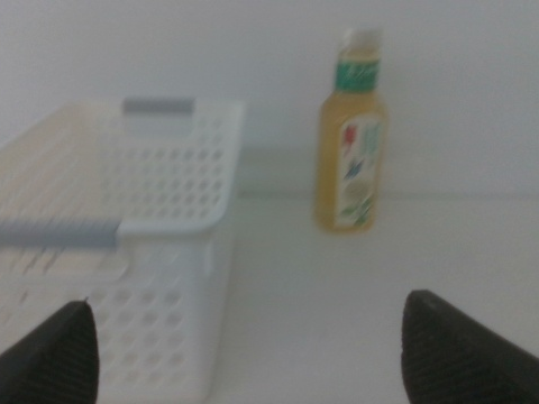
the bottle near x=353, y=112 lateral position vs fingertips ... right by 4.3 in
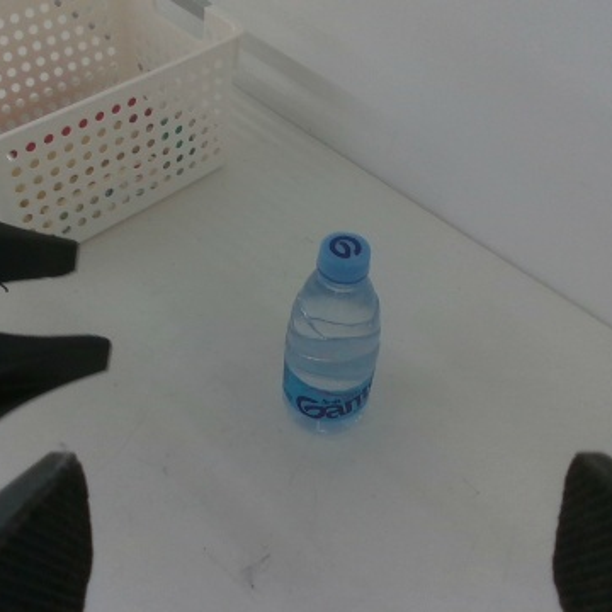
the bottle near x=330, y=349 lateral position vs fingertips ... right by 0.9 in
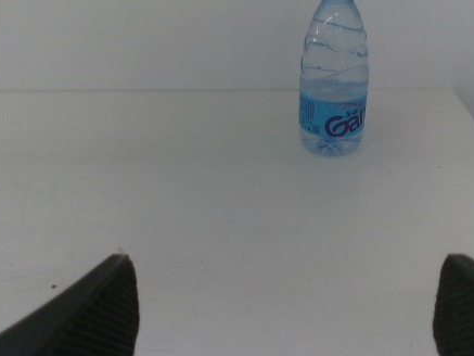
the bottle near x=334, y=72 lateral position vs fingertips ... right by 2.3 in
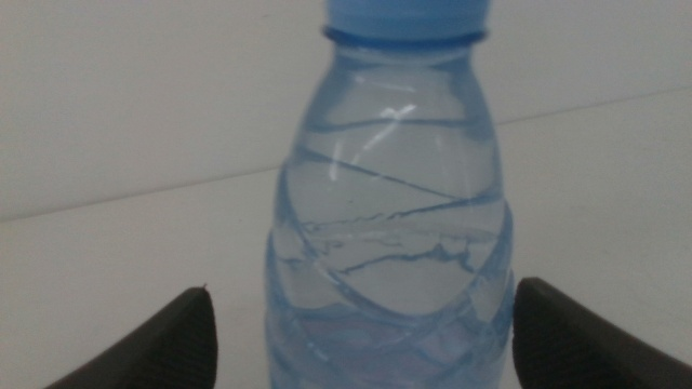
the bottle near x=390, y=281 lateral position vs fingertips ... right by 0.8 in
